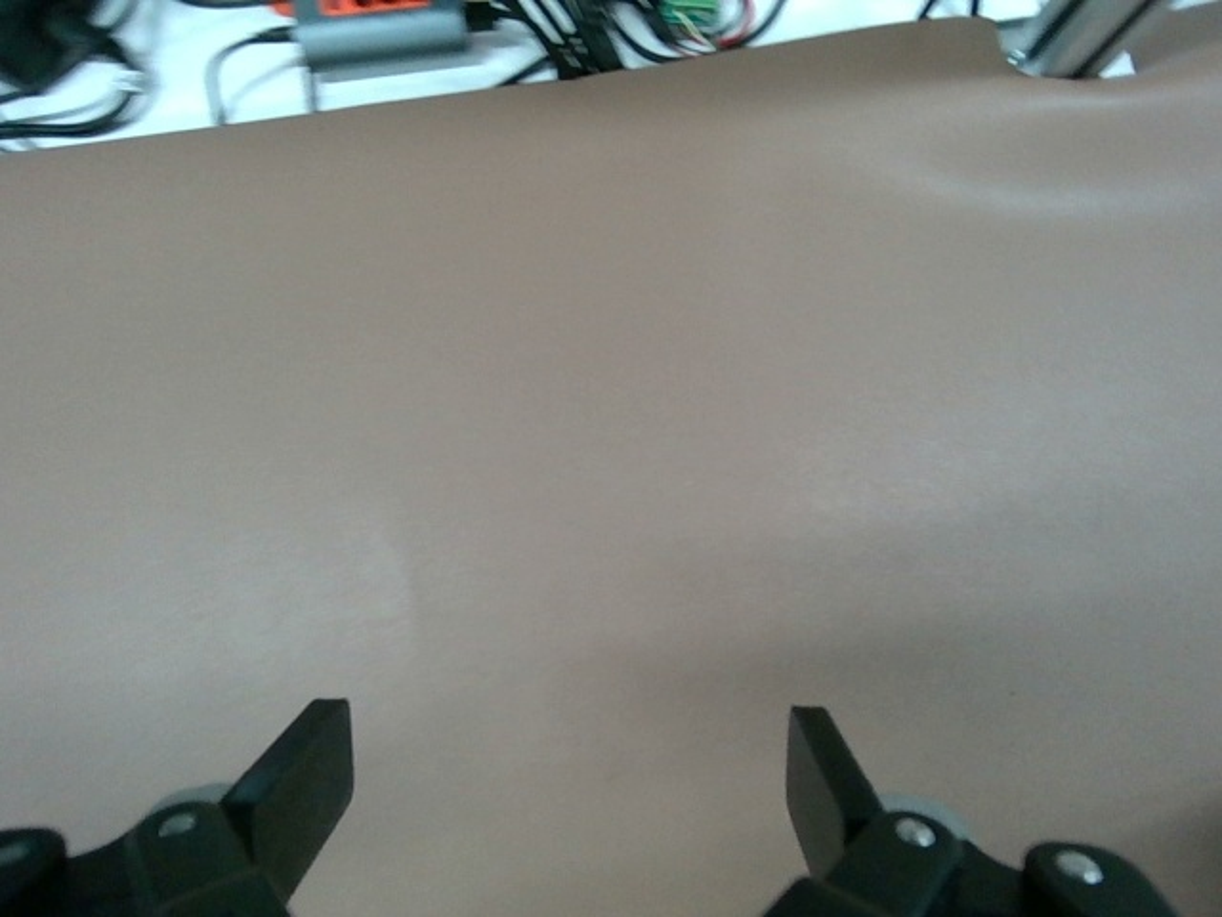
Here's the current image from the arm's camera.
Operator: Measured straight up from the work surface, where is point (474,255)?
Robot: 0.0 inches
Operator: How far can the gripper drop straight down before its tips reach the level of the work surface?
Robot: 8.4 inches
